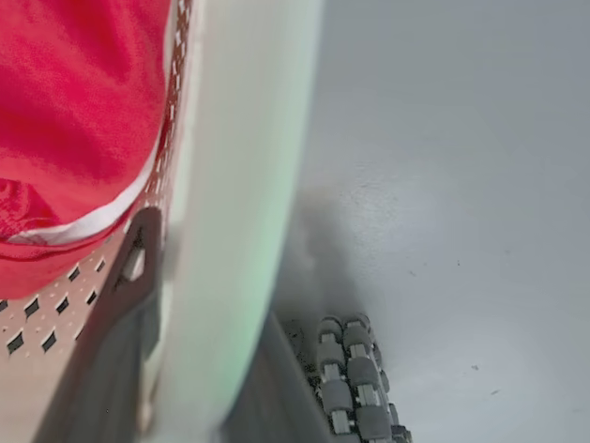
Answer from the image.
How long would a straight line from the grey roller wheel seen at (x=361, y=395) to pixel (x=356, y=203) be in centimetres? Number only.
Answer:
14.5
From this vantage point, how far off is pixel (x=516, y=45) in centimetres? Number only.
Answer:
35.8
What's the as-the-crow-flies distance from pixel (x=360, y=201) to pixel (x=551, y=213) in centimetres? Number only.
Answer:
14.1
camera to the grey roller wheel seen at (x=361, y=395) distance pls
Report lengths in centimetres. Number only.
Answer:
32.7
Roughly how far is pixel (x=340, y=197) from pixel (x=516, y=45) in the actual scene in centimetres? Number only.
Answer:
15.8
